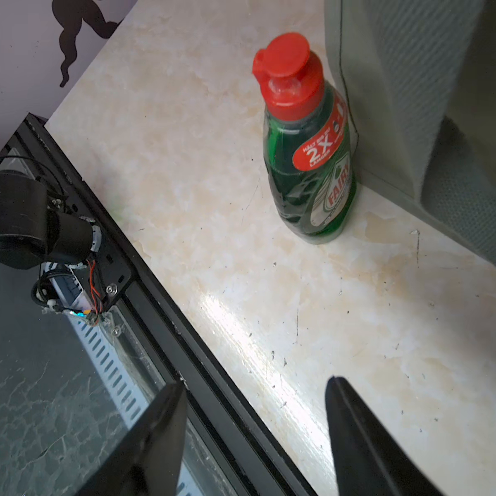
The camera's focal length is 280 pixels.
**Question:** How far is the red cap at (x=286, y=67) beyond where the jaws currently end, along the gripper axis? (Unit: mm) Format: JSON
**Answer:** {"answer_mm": 78}

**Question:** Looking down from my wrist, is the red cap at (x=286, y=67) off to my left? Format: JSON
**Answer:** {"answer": false}

